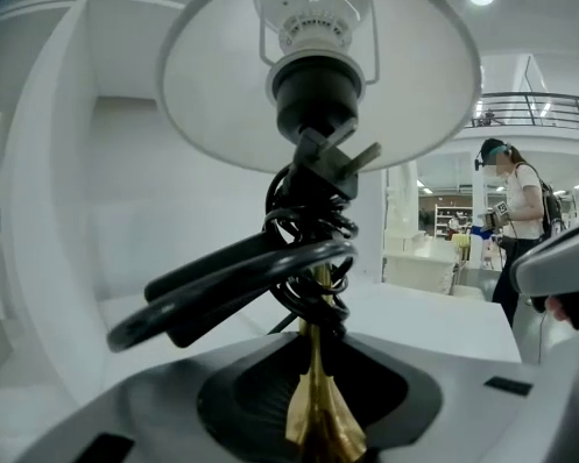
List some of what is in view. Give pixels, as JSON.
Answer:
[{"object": "white shade", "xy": [216, 72]}, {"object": "coiled black cord", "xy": [281, 270]}, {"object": "person", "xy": [520, 223]}, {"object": "thin brass stem", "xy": [318, 404]}]

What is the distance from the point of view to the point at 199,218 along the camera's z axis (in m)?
0.416

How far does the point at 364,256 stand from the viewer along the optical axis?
53.6cm

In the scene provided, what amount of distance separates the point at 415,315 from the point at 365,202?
35.7cm

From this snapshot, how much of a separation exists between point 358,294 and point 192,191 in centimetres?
49.2

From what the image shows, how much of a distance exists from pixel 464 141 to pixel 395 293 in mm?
3930

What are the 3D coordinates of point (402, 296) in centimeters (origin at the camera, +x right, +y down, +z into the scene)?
(29.9, 17.2, 39.1)

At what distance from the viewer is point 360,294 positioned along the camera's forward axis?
424 mm

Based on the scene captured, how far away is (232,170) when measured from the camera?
45.5 cm

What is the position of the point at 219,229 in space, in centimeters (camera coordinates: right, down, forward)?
(-18.0, -0.6, 44.6)

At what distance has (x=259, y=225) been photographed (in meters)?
0.512

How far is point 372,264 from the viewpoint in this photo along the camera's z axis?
1.693ft

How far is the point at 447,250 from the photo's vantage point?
89.7 cm

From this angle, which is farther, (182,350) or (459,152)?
(459,152)

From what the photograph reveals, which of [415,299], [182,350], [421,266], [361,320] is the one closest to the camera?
[182,350]

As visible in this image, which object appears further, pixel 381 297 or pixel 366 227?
pixel 366 227

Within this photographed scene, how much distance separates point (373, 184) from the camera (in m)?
0.495

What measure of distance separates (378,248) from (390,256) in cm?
57.9
